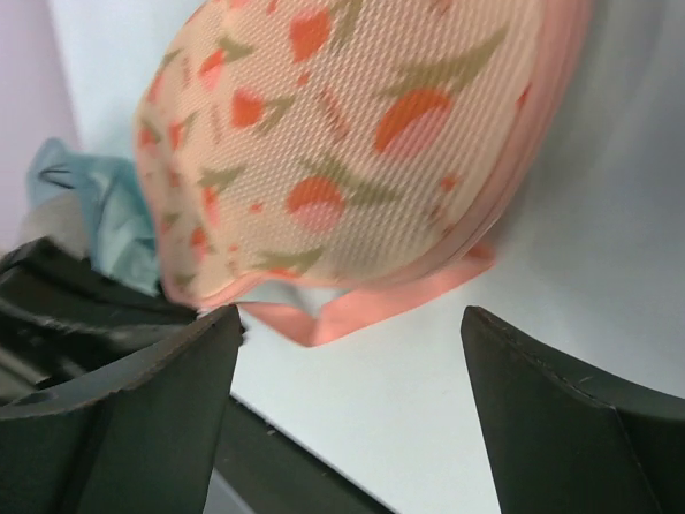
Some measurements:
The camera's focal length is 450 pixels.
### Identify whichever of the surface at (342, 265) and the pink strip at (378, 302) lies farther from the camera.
pink strip at (378, 302)

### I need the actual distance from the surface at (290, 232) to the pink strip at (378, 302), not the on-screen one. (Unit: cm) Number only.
6.5

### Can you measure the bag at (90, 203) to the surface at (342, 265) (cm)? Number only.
43.9

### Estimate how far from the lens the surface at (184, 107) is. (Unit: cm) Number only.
24.7

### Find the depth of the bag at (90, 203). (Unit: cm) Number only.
50.8

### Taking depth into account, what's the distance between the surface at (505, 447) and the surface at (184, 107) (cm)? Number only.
22.8

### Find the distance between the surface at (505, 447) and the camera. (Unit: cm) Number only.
10.7

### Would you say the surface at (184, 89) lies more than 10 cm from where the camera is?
yes

